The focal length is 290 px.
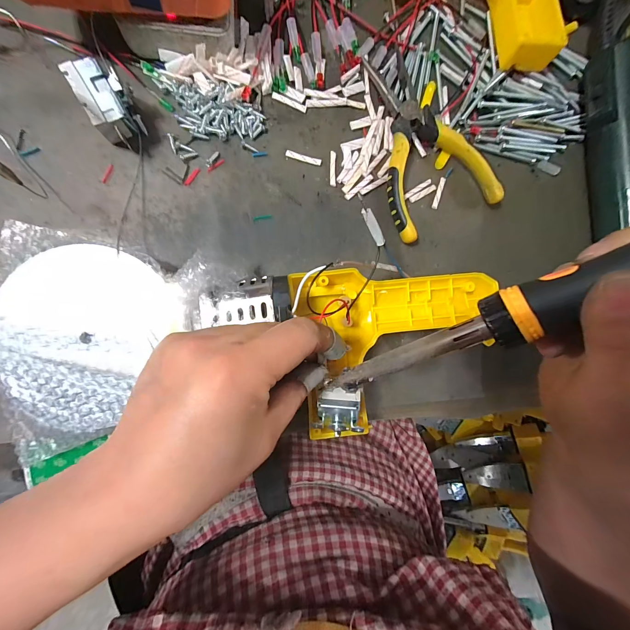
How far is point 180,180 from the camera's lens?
0.218m

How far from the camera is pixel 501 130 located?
0.253 m

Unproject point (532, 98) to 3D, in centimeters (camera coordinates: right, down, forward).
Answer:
(19.3, -19.2, 26.0)

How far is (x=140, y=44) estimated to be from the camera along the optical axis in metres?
0.201

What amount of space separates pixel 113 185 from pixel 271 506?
0.929ft

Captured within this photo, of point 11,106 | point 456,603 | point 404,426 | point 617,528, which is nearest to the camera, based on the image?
point 617,528

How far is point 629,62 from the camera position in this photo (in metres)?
0.240

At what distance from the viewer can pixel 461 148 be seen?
23.8 centimetres

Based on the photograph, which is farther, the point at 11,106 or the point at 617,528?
the point at 11,106

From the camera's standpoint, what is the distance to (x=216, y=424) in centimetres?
11.2

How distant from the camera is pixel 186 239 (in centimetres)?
21.9

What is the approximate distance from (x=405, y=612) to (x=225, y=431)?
187 millimetres

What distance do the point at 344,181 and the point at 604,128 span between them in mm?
230

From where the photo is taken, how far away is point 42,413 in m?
0.187

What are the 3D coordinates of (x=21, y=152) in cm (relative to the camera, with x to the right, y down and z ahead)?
(-20.4, -11.3, 20.3)

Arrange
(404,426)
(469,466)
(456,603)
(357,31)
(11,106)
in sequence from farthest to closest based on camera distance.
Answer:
(469,466) > (404,426) > (357,31) > (11,106) > (456,603)

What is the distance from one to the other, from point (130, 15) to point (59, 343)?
0.699 feet

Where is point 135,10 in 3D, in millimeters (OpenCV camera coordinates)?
(-111, -189, 181)

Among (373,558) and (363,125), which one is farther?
(363,125)

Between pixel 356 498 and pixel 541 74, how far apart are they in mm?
416

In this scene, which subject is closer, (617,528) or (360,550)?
(617,528)

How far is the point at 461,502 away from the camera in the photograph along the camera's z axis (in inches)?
36.54

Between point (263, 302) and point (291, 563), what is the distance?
18.0 centimetres
